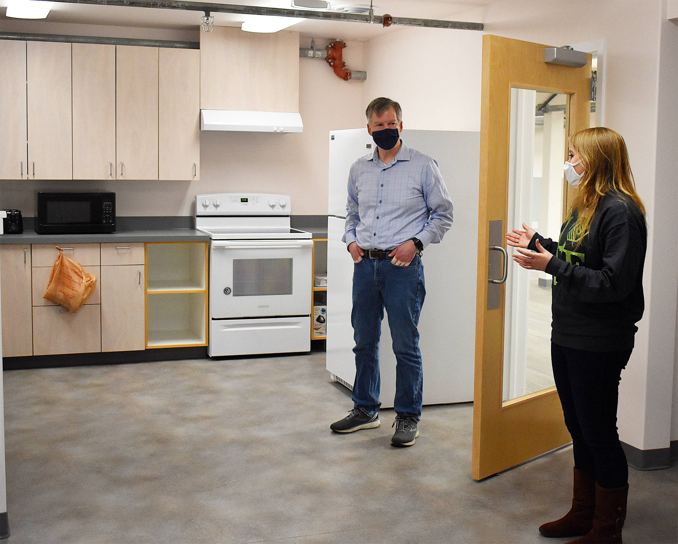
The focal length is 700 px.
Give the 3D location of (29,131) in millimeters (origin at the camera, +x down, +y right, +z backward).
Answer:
(-946, -2086, -4711)

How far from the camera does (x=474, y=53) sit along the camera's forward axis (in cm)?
438

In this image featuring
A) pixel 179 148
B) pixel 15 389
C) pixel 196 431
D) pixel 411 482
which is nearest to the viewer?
pixel 411 482

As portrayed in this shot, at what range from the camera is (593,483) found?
2.45 m

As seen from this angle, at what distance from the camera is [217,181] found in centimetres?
554

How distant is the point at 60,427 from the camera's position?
3.55 m

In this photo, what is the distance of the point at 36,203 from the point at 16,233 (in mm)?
286

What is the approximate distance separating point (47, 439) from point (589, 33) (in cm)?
324

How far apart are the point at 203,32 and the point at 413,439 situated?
331 cm

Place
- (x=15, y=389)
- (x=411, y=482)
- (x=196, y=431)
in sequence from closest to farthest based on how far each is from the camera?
(x=411, y=482) → (x=196, y=431) → (x=15, y=389)

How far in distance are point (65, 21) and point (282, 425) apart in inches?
132

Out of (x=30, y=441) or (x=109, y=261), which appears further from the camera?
(x=109, y=261)

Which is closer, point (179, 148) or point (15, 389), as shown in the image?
point (15, 389)

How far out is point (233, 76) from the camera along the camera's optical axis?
16.9 ft

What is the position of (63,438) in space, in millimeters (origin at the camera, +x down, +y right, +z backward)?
(810, -1344, -3404)

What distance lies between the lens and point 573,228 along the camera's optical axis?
7.58 feet

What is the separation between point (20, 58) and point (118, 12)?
0.72 meters

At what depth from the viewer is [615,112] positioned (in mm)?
3146

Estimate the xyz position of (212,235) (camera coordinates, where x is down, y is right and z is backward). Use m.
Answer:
(-0.26, -0.89, -4.88)

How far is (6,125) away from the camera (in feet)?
15.2

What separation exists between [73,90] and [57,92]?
107mm

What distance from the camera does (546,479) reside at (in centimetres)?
298

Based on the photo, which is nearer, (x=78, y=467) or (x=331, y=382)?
(x=78, y=467)
